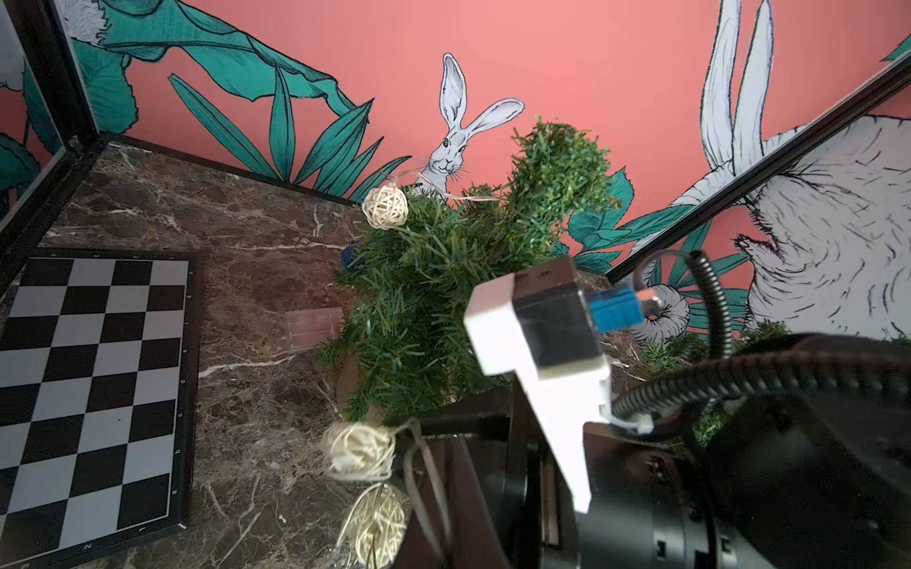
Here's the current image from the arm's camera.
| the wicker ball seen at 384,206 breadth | 31 millimetres |
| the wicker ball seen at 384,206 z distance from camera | 223 millimetres |
